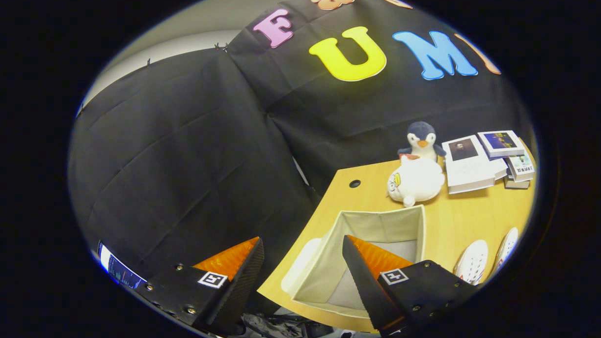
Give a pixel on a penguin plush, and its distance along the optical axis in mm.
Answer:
[421, 139], 417 mm

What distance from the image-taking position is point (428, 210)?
36.3cm

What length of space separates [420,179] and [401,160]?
146 mm

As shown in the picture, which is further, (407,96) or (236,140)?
(236,140)

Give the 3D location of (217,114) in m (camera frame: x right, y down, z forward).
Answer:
(-0.425, -0.327, 0.706)

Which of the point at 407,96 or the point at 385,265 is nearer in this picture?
the point at 385,265

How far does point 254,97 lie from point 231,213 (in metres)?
0.777

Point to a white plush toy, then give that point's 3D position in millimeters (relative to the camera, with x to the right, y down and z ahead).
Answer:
(415, 183), at (344, 43, 392)

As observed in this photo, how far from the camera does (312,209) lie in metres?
1.158

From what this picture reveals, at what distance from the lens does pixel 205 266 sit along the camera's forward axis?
76 mm

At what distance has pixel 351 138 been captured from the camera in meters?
0.831

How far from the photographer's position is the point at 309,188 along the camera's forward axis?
3.829 feet

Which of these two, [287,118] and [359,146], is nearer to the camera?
[359,146]

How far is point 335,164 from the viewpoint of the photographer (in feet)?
3.256

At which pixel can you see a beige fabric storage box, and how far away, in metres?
(376, 224), 0.331 metres

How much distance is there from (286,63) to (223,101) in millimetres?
421

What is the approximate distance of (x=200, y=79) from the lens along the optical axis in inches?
24.01

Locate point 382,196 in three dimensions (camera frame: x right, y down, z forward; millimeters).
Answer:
(312, 118, 552)

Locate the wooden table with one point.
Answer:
(464, 214)

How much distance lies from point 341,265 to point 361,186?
17.08 inches

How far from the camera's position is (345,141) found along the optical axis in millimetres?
861
